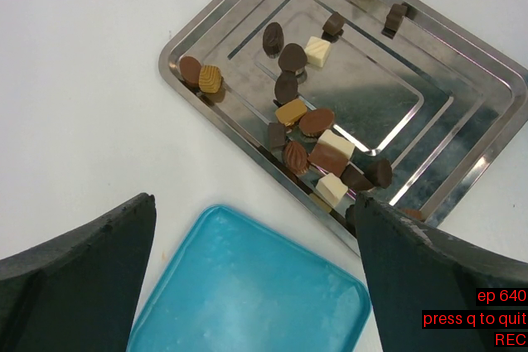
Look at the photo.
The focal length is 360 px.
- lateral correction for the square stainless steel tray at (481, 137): 228 mm right
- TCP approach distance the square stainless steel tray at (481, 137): 158 mm
